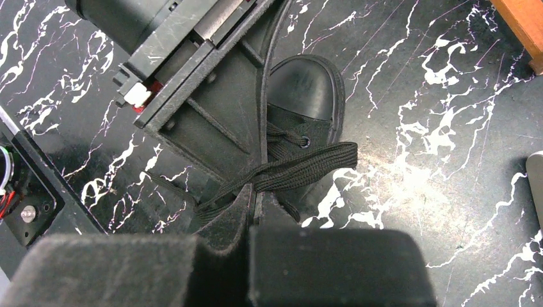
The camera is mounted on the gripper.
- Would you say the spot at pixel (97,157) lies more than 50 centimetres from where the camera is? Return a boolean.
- false
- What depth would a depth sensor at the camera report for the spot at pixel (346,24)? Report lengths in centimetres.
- The spot at pixel (346,24) has a depth from the camera of 25.1 centimetres.
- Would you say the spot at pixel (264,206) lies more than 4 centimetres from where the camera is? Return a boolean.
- true
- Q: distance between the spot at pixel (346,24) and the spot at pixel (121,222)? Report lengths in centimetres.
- A string stretched from the spot at pixel (346,24) to the spot at pixel (121,222) would measure 29.7 centimetres.
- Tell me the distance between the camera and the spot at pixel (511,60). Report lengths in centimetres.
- Looking through the camera, the spot at pixel (511,60) is about 21.2 centimetres away.
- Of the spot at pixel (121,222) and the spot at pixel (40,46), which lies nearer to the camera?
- Depth-wise, of the spot at pixel (121,222) and the spot at pixel (40,46), the nearer is the spot at pixel (121,222).
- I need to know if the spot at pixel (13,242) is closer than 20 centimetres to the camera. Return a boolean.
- false
